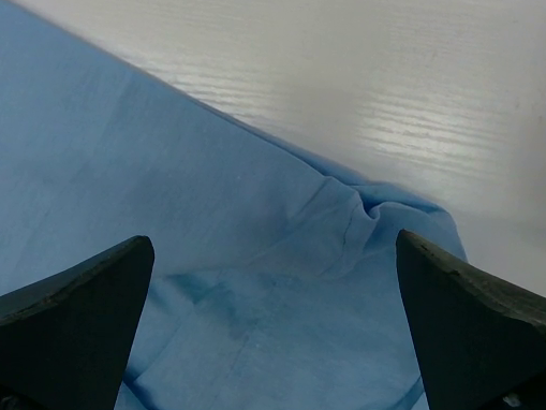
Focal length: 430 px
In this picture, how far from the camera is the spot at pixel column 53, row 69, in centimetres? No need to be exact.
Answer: 23cm.
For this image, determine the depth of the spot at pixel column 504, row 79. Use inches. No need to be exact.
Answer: 8in.
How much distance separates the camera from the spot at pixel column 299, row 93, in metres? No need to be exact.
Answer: 0.22m.
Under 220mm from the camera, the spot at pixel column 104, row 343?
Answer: Yes.
